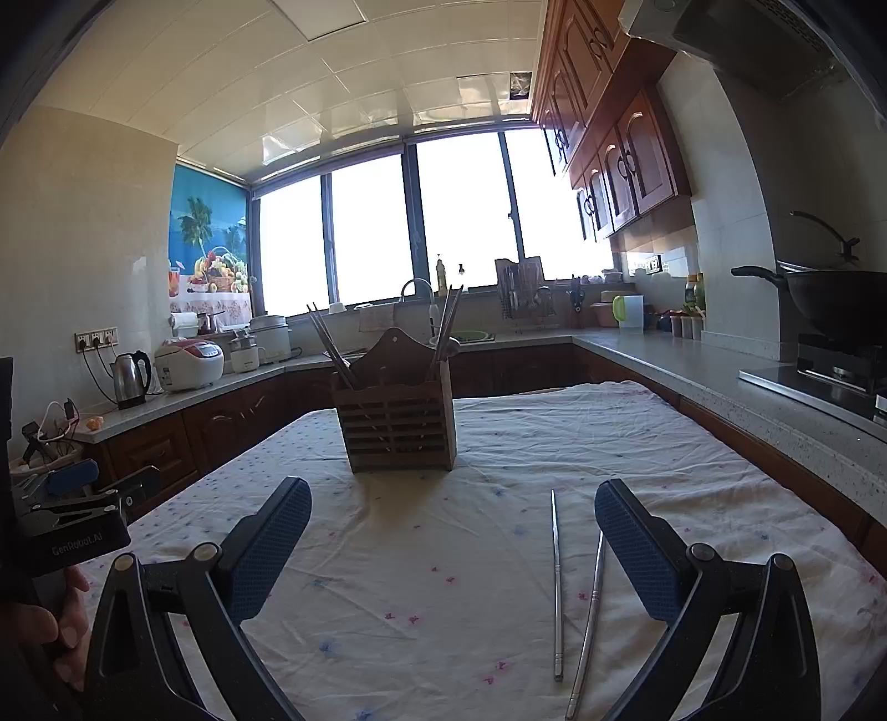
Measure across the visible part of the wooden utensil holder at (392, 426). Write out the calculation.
Actual span ≈ 15.2 cm
Opposite edges: (341, 428), (453, 414)
Apparent span = √((453 − 341)² + (428 − 414)²) = 113 px
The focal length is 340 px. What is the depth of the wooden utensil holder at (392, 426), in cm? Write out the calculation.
Distance from the camera = focal length × actual span / apparent span = 340 × 15.2 / 113 = 45.7 cm
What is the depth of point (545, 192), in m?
1.999
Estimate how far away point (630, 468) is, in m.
0.352
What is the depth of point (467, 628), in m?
0.179
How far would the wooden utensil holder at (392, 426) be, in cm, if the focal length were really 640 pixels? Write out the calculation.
Distance from the camera = focal length × actual span / apparent span = 640 × 15.2 / 113 = 86.1 cm
